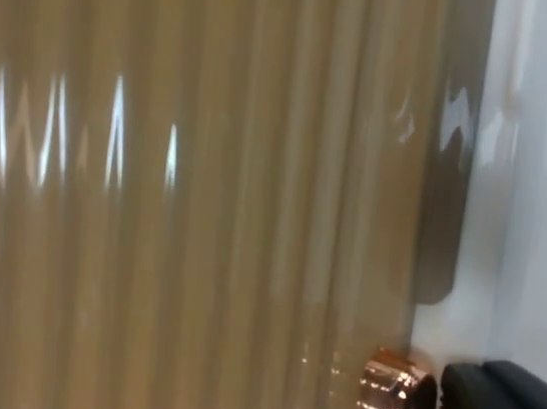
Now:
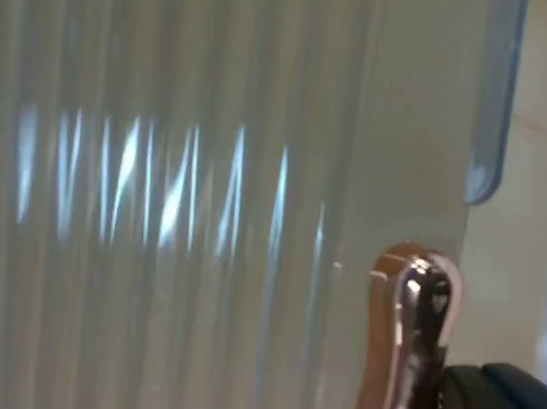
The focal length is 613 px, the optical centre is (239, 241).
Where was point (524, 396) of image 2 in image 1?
on the gripper
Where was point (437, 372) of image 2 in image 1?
on the gripper
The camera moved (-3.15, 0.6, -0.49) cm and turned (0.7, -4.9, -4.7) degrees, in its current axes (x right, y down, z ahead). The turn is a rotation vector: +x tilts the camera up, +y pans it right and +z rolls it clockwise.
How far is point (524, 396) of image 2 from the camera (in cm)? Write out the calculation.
In image 1: it moves with the camera, so can't triangulate
Depth by eye ≈ 10.2 cm
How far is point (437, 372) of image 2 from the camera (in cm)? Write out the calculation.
In image 1: it moves with the camera, so can't triangulate
Depth by eye ≈ 12.0 cm
